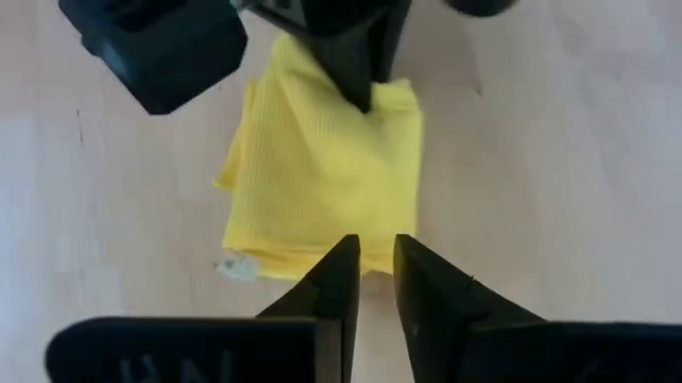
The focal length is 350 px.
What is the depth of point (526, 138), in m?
0.182
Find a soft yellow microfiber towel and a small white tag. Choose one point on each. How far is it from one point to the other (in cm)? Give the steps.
Soft yellow microfiber towel: pixel (321, 175), depth ≈ 18.4 cm
Small white tag: pixel (238, 266), depth ≈ 19.2 cm
Difference across the image ≈ 6.9 cm
Depth difference = 19.2 − 18.4 = 0.8 cm
Distance = √(difference across the image² + depth difference²) = √(6.9² + 0.8²) = 6.9 cm
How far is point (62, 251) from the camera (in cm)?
22.1
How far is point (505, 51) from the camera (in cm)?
19.0
